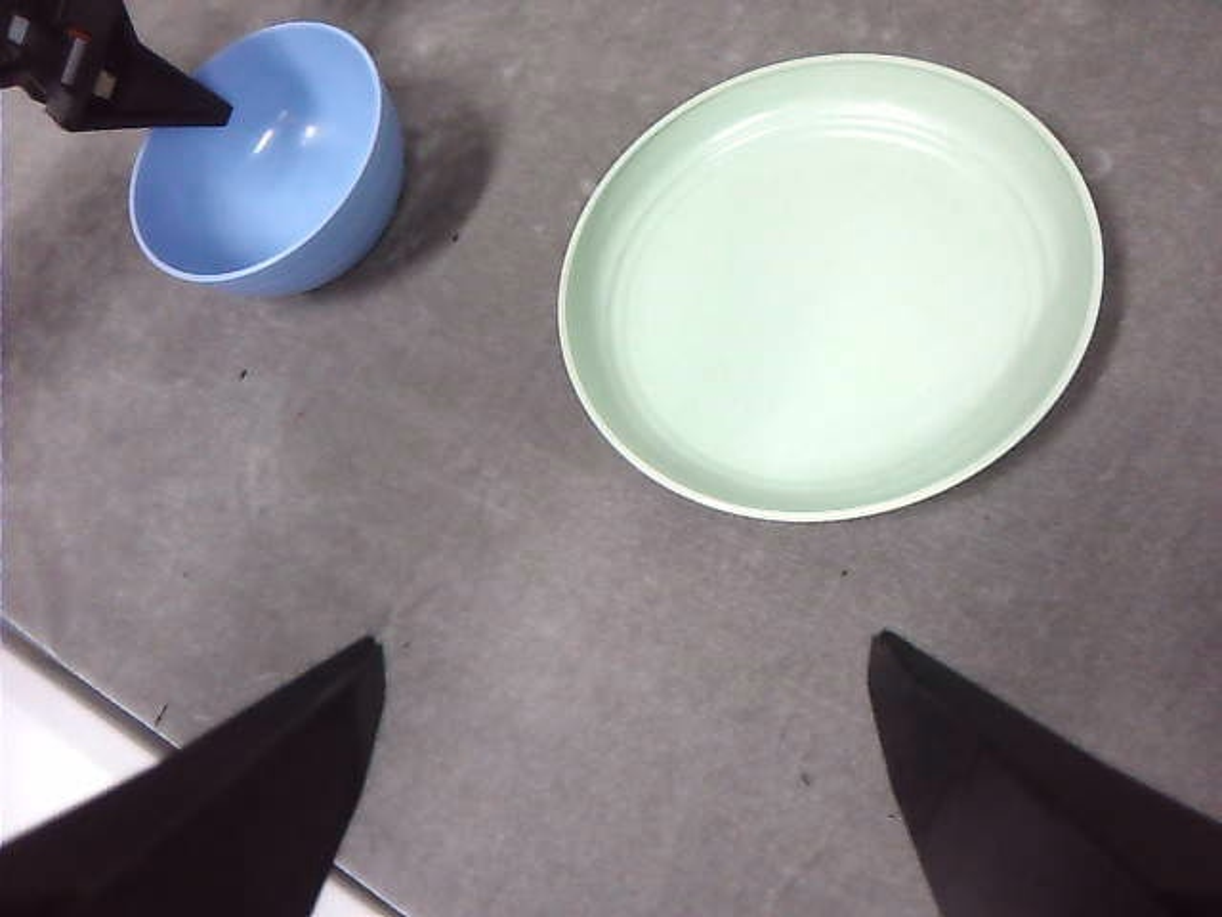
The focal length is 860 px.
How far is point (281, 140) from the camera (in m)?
0.447
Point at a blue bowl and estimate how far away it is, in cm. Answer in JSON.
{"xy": [270, 161], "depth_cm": 44.5}
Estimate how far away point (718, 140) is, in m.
0.380
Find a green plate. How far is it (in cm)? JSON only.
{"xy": [831, 287], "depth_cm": 35.0}
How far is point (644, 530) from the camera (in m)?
0.336
